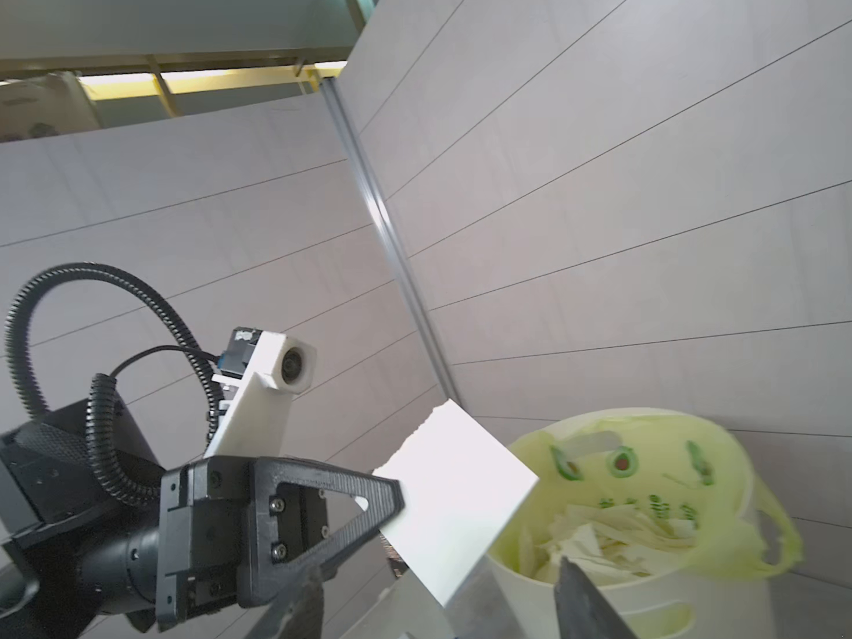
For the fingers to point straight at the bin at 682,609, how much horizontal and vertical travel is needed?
17.4 cm right, 18.8 cm down
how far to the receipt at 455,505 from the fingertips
10.4 cm
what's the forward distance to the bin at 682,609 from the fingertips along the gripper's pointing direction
11.4 cm
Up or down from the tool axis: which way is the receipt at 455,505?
down
